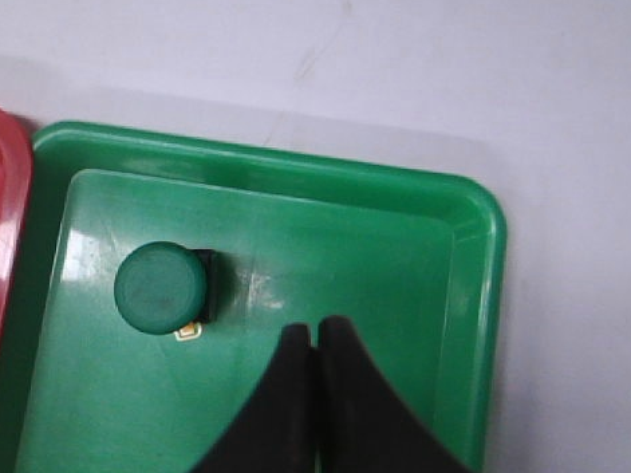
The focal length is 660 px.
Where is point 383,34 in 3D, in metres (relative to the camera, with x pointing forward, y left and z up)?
(0.364, -0.038, 0.113)

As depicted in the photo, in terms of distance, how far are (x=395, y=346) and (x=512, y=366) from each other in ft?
0.20

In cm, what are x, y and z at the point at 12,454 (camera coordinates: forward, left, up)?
(33.7, 15.0, -10.8)

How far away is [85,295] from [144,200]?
0.06 meters

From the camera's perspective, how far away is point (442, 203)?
0.34m

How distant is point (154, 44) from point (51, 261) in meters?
0.13

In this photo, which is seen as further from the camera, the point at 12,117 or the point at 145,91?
the point at 145,91

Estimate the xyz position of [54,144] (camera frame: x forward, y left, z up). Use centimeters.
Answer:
(32.9, 13.1, 4.6)

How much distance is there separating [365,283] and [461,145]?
9.2 cm

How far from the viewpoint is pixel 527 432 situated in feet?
1.16

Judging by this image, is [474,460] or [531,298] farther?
[531,298]

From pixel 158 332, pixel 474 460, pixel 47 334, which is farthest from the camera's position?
pixel 47 334

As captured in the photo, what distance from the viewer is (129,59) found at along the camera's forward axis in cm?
35.9

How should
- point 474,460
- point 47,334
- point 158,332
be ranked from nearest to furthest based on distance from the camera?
point 158,332, point 474,460, point 47,334

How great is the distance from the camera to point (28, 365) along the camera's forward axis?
0.34 metres

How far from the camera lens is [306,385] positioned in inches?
3.59

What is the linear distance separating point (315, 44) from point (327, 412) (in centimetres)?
30.2

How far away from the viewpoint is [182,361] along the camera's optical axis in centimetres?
35.0

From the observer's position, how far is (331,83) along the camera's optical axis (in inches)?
14.20

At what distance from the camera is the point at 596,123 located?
14.39 inches

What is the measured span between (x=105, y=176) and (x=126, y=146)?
0.03 m

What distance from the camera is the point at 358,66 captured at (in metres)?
0.36

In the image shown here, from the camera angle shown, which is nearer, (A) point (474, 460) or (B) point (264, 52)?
(A) point (474, 460)
